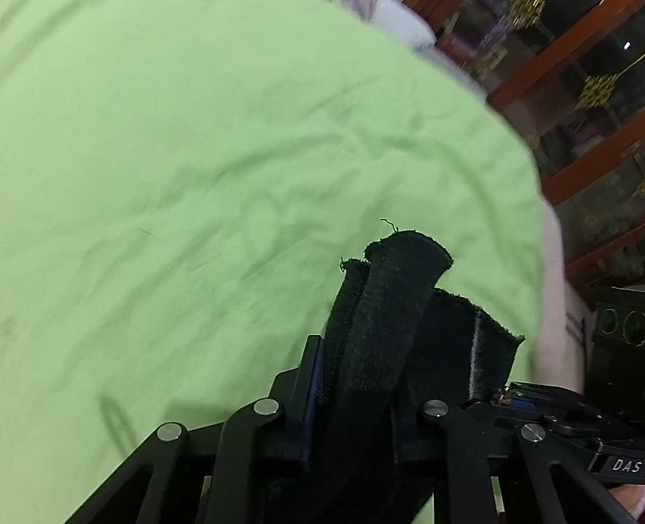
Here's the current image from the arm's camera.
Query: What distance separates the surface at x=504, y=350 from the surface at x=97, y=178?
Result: about 216 millimetres
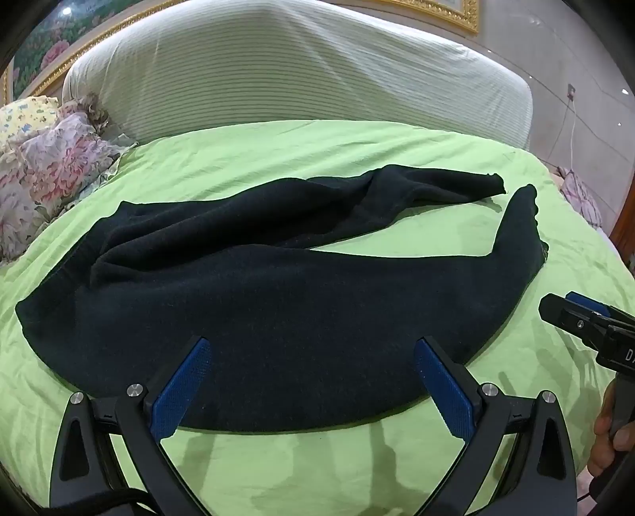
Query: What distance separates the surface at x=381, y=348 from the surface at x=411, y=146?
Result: about 452 millimetres
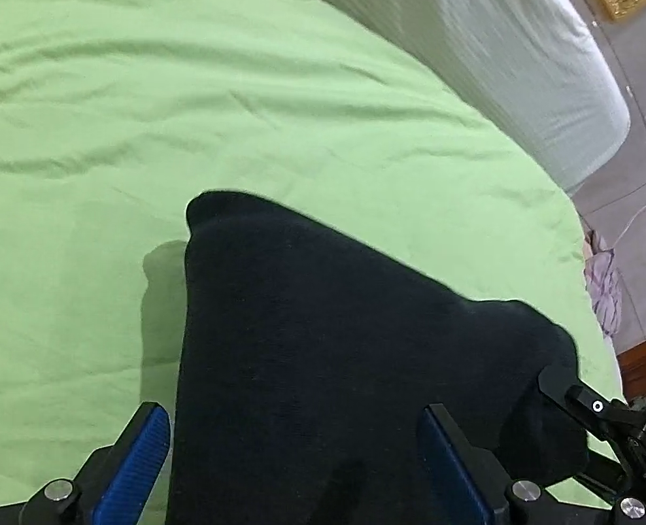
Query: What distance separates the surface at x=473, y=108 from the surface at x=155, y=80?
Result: about 550 millimetres
